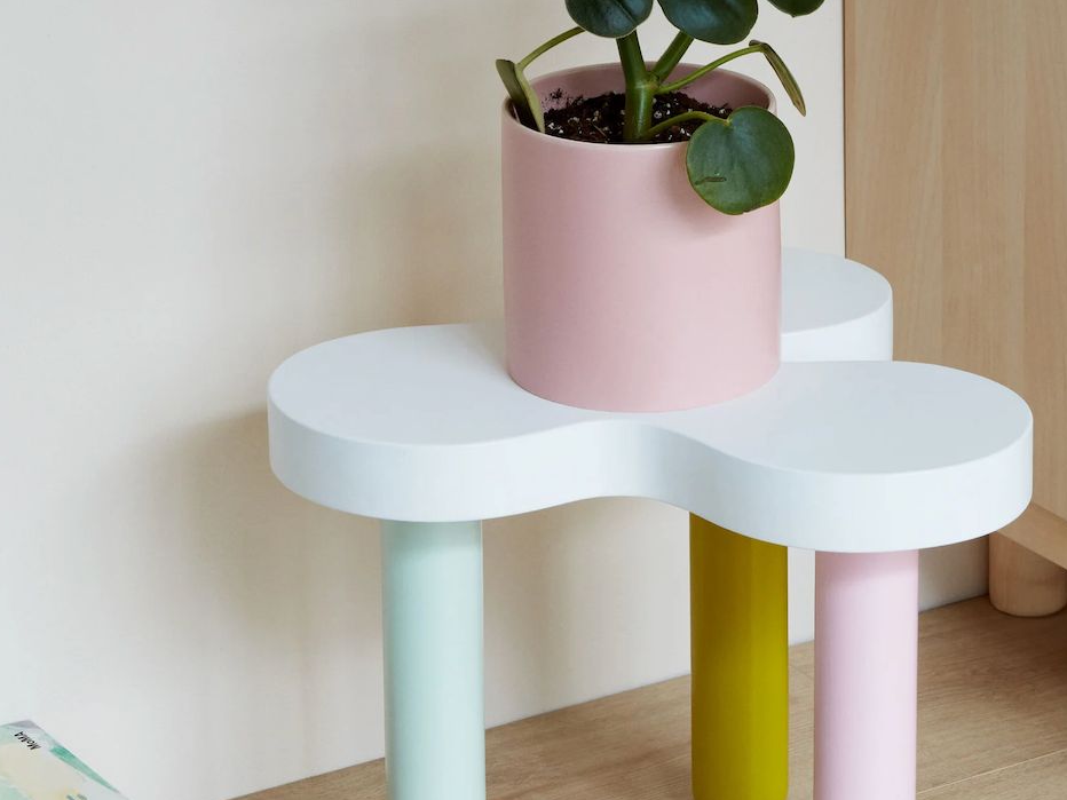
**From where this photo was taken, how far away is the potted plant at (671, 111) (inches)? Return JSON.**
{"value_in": 67.5}

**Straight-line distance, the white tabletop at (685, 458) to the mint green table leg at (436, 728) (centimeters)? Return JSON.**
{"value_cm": 18.9}

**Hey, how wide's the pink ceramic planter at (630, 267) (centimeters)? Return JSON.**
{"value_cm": 14.1}

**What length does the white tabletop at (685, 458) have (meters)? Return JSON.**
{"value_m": 0.359}

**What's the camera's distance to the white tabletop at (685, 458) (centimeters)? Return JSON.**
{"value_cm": 163.4}

